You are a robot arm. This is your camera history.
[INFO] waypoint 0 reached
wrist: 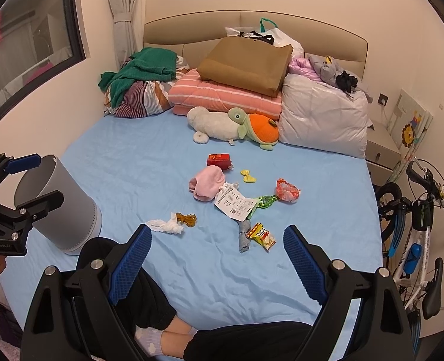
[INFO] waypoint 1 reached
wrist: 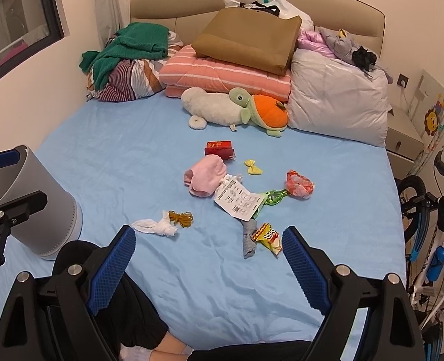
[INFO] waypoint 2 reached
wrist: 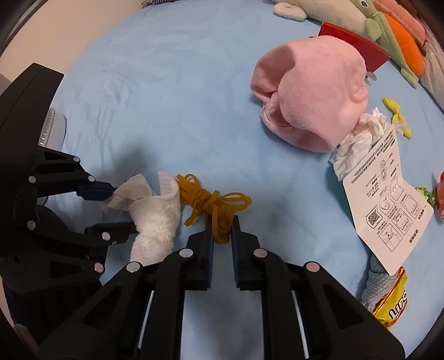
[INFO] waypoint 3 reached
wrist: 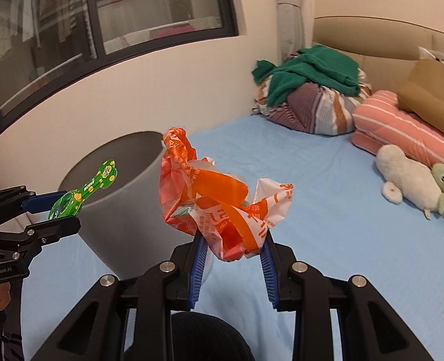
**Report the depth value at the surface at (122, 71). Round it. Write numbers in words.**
seventy-four centimetres

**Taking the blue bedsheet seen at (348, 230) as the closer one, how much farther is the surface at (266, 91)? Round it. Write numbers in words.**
fifty-four centimetres

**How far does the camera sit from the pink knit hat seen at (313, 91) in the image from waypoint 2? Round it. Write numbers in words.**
nine centimetres

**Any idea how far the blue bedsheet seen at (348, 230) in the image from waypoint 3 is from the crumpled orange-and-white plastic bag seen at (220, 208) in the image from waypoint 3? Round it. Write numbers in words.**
forty-six centimetres

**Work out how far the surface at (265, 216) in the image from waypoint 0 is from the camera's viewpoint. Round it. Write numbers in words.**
fifty-nine centimetres

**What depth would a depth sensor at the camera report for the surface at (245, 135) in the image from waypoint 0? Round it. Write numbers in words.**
eighty-three centimetres

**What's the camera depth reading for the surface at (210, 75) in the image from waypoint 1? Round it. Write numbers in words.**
seventy-eight centimetres

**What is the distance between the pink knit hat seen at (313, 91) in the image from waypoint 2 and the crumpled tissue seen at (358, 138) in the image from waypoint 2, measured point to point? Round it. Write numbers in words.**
six centimetres

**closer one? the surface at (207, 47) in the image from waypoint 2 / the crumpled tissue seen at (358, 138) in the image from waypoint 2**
the crumpled tissue seen at (358, 138) in the image from waypoint 2

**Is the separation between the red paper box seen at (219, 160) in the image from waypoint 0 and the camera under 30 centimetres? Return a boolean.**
false

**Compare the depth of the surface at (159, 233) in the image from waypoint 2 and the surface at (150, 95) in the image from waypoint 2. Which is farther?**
the surface at (150, 95) in the image from waypoint 2

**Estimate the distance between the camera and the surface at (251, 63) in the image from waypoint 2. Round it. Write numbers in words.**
eighteen centimetres

